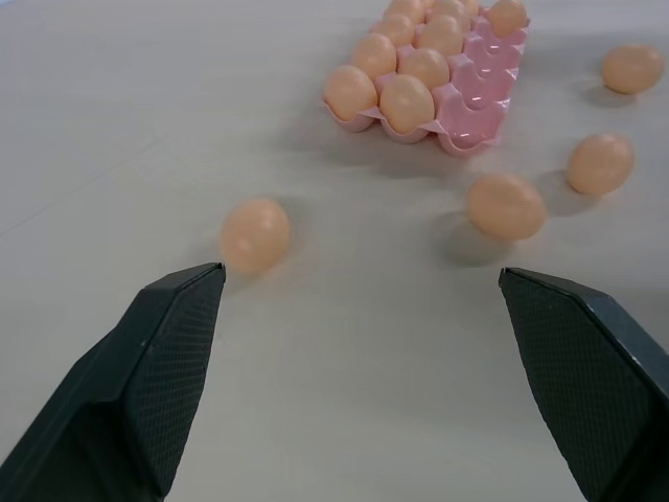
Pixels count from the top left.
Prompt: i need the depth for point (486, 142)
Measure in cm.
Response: 30.5

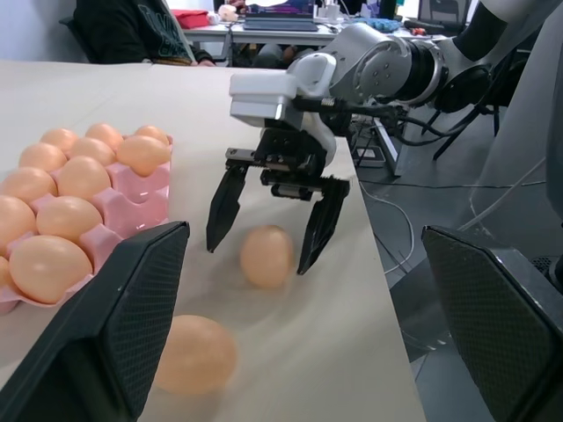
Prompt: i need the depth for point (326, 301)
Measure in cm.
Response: 25.4

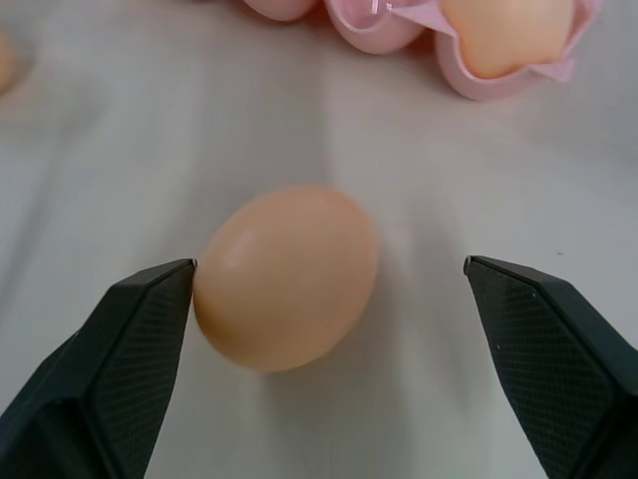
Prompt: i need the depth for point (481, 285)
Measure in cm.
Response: 9.5

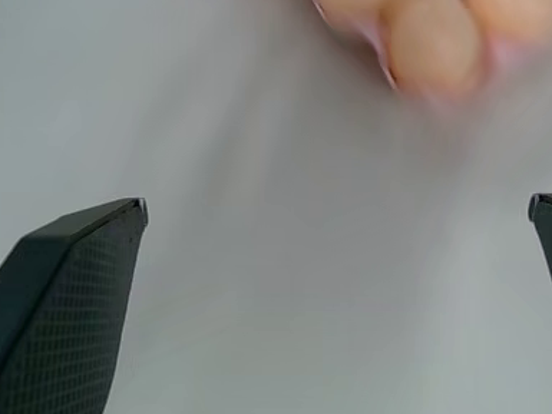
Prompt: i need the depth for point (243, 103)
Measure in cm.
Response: 24.3

